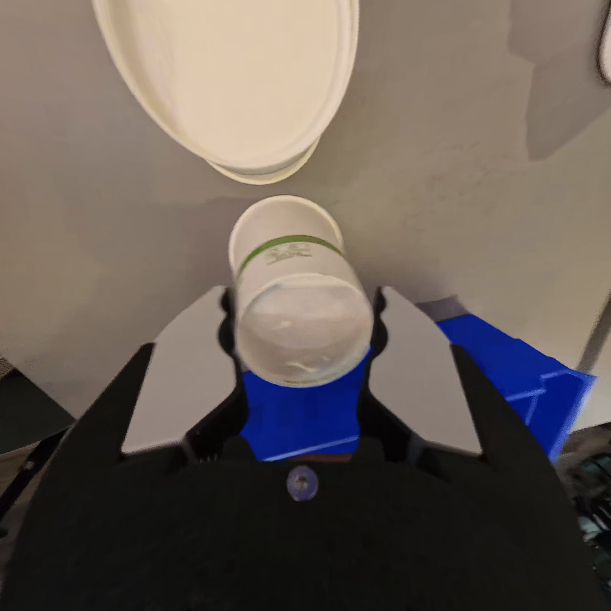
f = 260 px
Give the depth of the surface at x=73, y=27 relative to the camera.
[A] 6 cm [B] 13 cm
[B] 13 cm
Depth estimate for the surface at x=85, y=324, please.
[A] 10 cm [B] 21 cm
[B] 21 cm
Give the depth of the surface at x=178, y=169 relative to the camera.
[A] 57 cm [B] 17 cm [C] 9 cm [D] 31 cm
[B] 17 cm
